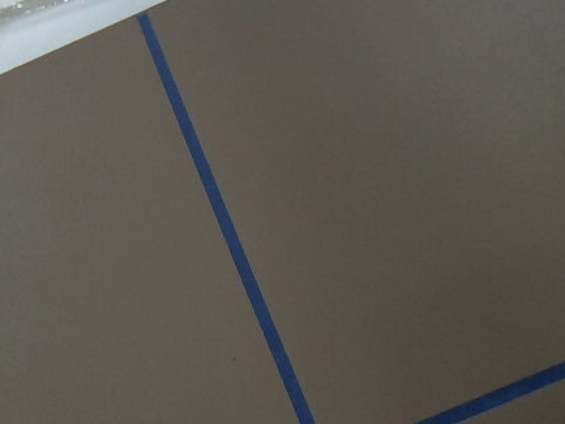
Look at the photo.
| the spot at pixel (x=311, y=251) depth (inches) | 17.8 |
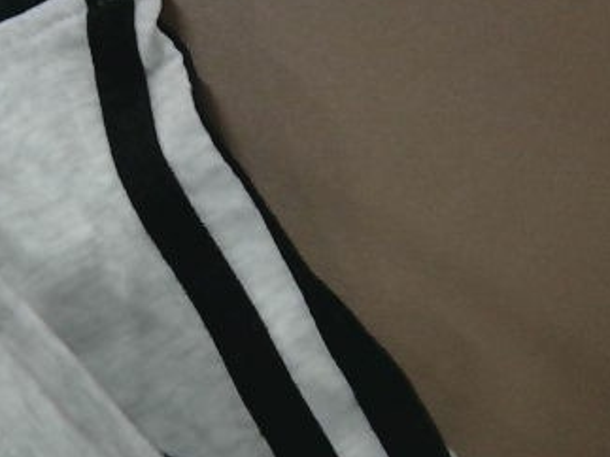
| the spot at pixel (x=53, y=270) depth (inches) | 7.4 |
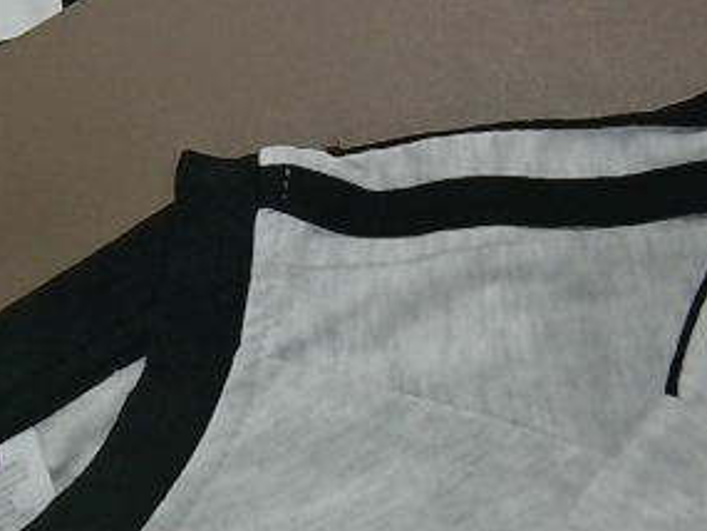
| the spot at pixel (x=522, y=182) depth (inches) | 9.8 |
